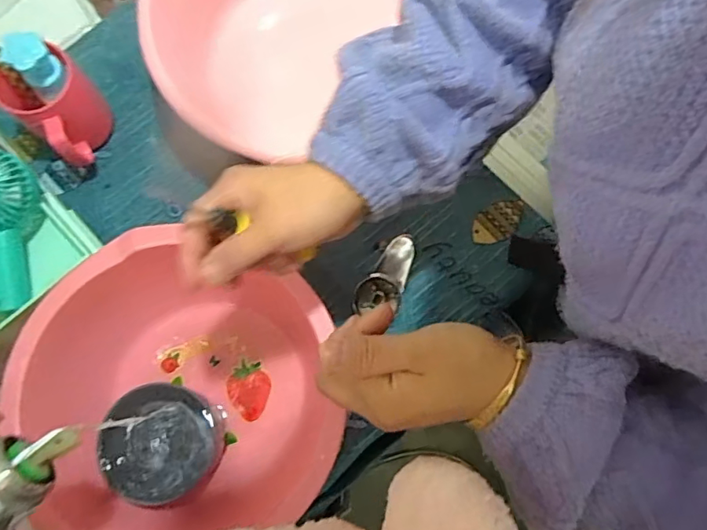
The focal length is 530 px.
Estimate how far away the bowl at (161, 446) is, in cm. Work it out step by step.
Edge pixels: (96, 446), (226, 446)
True size ~ 12.8 cm
Size in the image = 226 - 96 = 130 px
Depth = focal length * true size / size in the image = 530 * 12.8 / 130 = 52.2 cm
